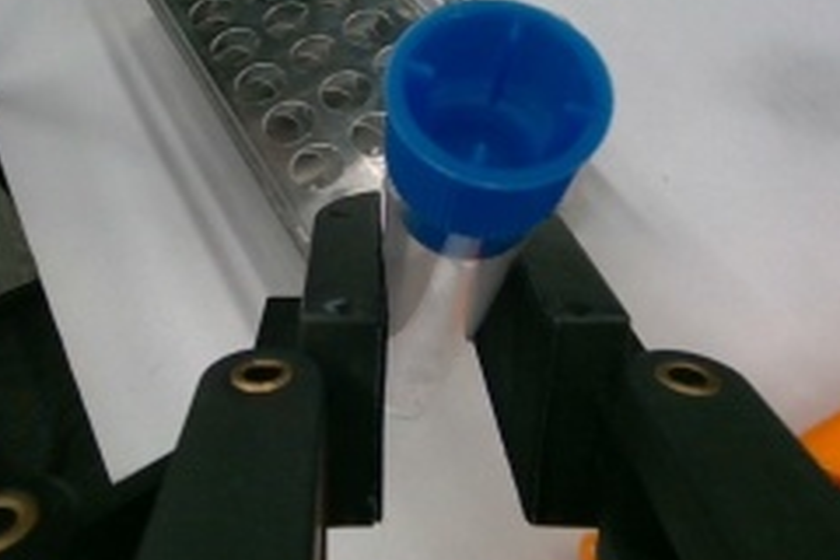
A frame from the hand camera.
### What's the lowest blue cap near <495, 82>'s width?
1.8 cm

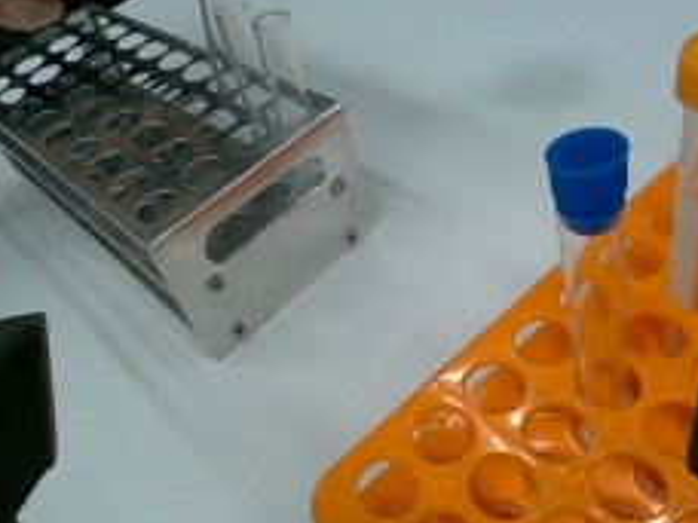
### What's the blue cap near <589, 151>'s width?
1.4 cm

